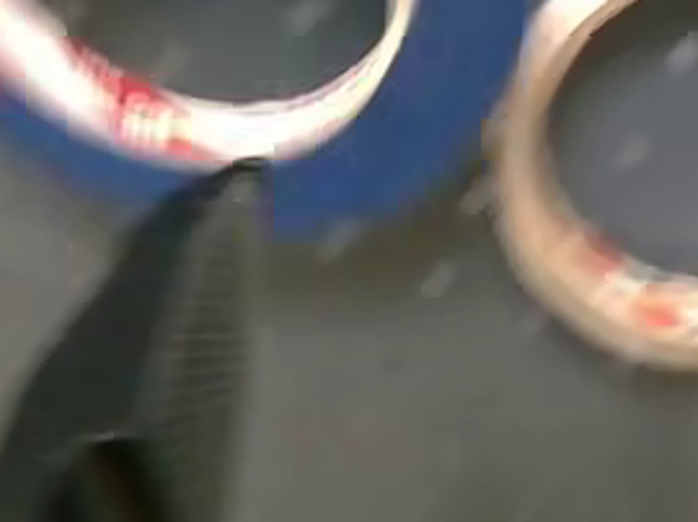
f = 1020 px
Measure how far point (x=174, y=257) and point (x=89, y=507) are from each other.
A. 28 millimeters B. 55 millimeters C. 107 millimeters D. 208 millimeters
A.

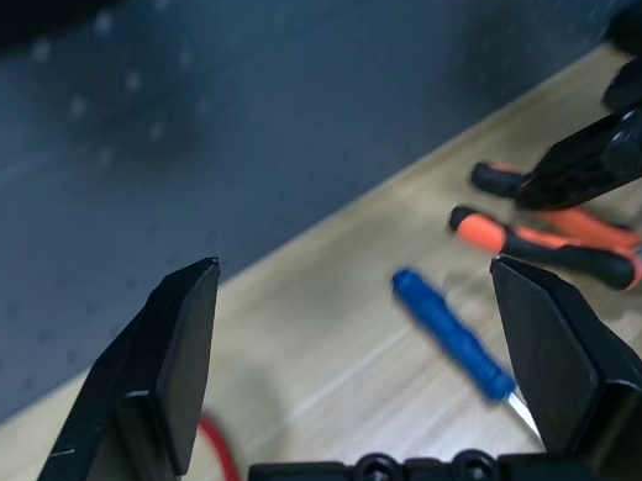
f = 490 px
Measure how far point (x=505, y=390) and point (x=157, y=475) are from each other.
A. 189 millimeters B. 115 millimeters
A.

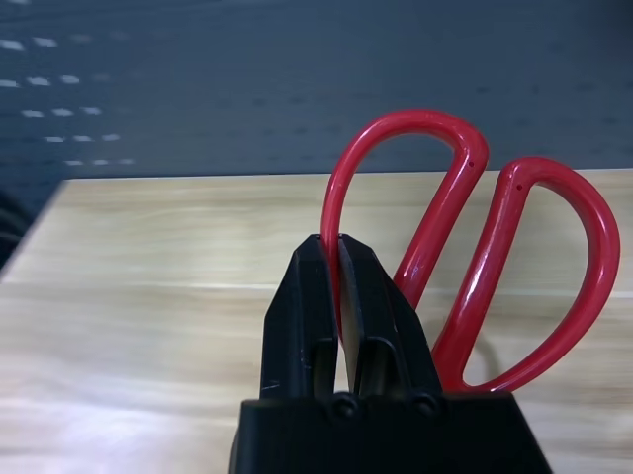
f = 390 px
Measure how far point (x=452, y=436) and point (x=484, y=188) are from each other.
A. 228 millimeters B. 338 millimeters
A.

